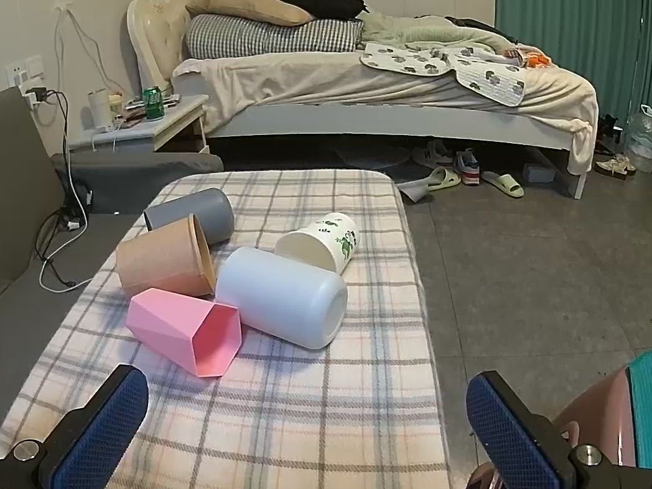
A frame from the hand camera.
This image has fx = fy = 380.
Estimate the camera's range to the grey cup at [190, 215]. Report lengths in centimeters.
37.7 cm.
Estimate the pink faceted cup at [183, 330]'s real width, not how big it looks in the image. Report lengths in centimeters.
5.8 cm.
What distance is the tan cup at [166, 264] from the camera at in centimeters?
35.3 cm.
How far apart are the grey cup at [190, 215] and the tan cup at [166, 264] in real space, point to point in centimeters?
5.7 cm.
